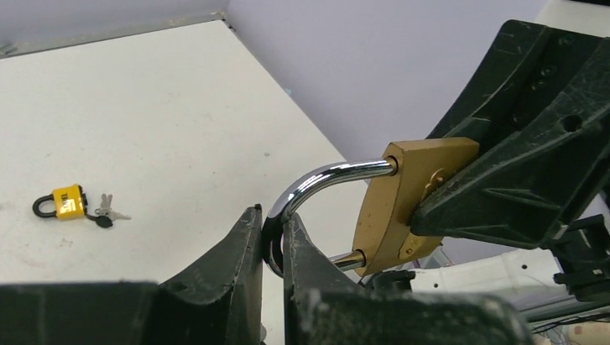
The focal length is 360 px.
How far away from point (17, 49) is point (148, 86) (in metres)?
0.228

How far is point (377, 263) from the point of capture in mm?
165

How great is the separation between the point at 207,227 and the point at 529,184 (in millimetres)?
529

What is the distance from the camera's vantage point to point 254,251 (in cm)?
9.7

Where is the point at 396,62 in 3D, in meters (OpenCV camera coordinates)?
(0.187, -0.226, 0.756)

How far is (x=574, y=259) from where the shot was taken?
46.1cm

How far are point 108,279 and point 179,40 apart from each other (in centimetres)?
55.7

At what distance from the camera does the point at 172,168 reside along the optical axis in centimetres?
64.4

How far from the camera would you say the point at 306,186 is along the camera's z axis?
132 mm

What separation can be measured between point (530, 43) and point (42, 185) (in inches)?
24.16

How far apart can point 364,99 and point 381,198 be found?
707 millimetres

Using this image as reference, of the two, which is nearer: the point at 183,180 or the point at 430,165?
the point at 430,165

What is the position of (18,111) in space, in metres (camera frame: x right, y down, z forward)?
(-0.464, -0.099, 0.562)

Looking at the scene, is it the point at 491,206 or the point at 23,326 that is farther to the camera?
the point at 491,206

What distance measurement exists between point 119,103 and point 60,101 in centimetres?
9.4

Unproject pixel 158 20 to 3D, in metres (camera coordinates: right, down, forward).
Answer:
(-0.341, -0.353, 0.829)

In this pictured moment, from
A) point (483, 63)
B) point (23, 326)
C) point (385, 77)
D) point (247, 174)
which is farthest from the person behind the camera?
point (385, 77)

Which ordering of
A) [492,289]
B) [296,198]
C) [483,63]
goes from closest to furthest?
1. [296,198]
2. [483,63]
3. [492,289]

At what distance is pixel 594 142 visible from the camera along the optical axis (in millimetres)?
162

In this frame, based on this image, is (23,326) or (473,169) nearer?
(23,326)

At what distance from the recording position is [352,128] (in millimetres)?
886

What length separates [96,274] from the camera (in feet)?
1.632

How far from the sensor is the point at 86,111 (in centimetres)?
61.9
